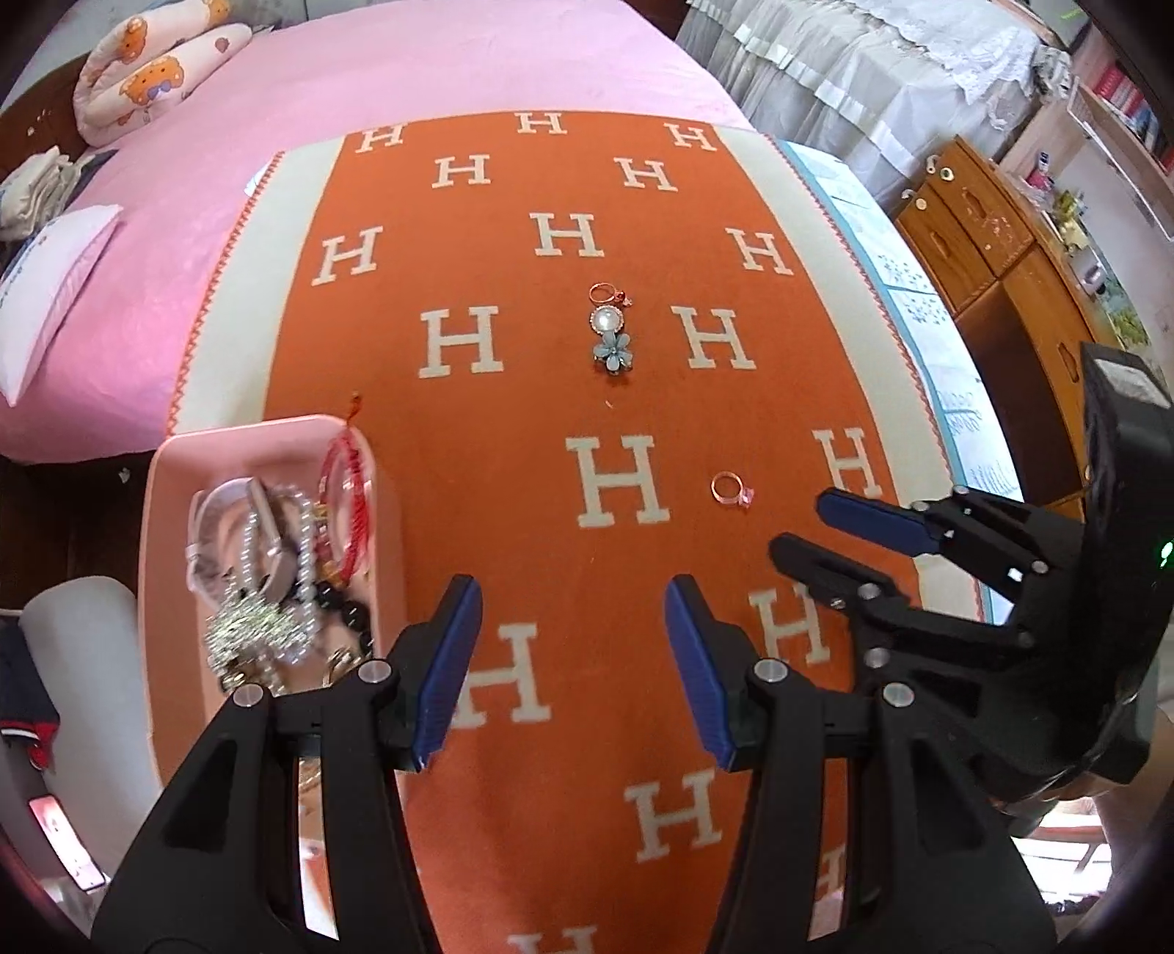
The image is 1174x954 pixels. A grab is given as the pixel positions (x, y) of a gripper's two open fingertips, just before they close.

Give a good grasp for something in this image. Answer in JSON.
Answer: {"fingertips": [[575, 347], [646, 371]]}

